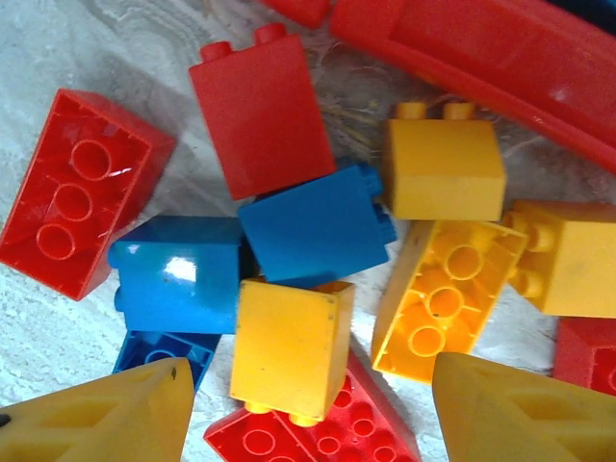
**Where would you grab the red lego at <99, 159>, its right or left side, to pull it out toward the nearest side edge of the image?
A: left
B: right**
A

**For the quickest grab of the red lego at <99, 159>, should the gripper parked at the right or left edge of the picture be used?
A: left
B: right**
A

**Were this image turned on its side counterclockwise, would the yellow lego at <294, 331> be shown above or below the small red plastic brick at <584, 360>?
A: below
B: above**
A

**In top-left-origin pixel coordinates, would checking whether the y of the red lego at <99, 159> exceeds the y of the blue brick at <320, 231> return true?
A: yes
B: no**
B

